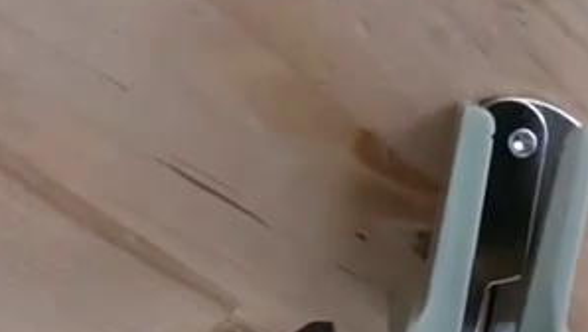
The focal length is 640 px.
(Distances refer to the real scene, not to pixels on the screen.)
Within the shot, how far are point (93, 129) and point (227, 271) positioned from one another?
0.112ft

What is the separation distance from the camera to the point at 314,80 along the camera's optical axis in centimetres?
10.4

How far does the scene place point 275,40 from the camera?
103mm

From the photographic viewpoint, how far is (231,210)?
11.9cm

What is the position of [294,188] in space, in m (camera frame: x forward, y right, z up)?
(0.114, 0.001, -0.004)

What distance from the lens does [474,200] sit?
0.089m

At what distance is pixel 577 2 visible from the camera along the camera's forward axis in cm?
8.9

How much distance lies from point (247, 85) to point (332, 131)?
0.050 feet

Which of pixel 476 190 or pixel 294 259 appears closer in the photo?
pixel 476 190

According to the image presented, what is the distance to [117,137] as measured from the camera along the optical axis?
118 millimetres

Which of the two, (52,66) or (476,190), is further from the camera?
(52,66)

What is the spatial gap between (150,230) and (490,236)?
0.213ft

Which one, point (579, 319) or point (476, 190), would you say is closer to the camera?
point (476, 190)

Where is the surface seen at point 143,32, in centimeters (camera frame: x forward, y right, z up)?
(10.8, -2.3, 2.0)

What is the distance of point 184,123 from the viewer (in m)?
0.113

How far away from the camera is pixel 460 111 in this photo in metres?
0.100

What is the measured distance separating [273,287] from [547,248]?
5.6 cm

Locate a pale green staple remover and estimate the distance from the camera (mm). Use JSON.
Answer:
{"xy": [486, 277], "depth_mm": 89}
